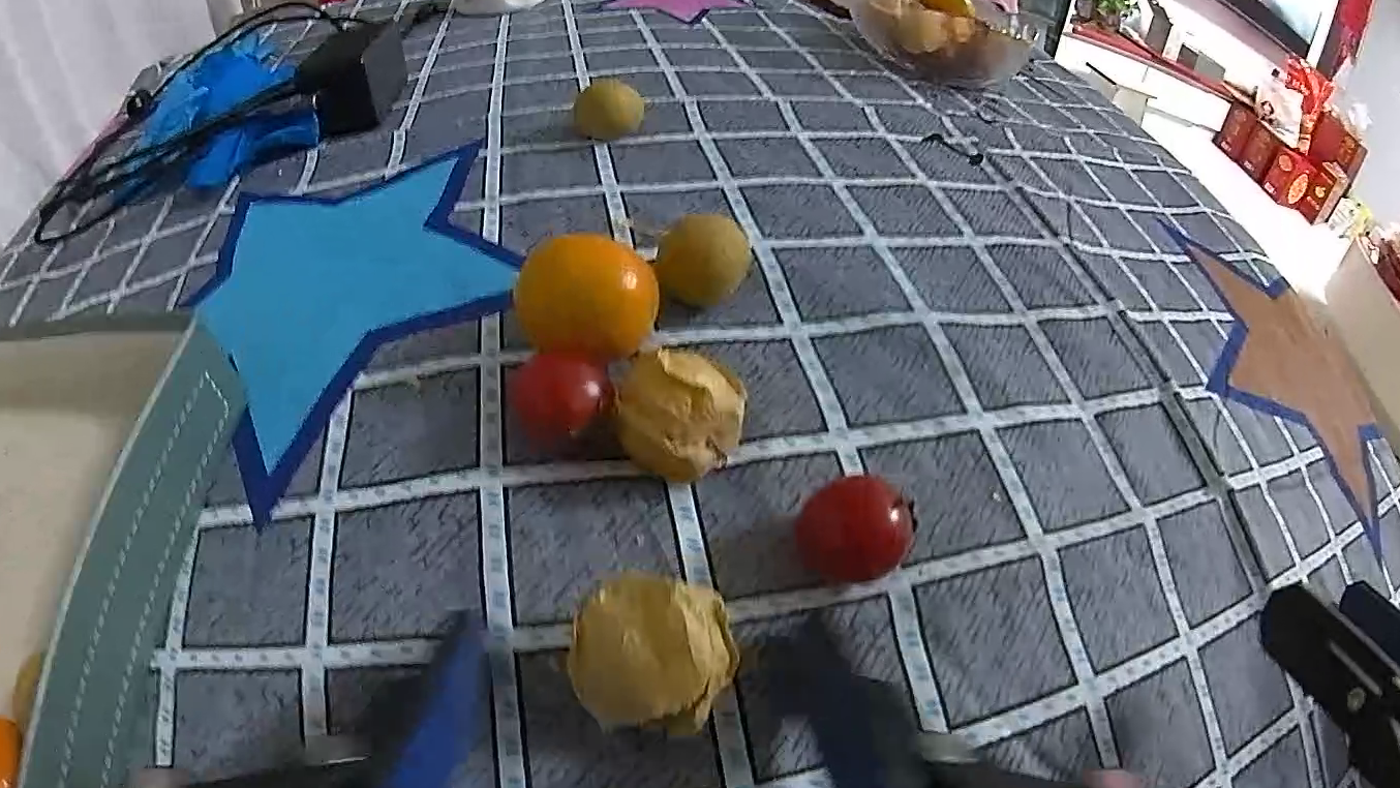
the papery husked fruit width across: 3.0 centimeters
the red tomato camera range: 12.1 centimeters
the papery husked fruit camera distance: 10.1 centimeters
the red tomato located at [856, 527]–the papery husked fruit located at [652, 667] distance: 5.0 centimeters
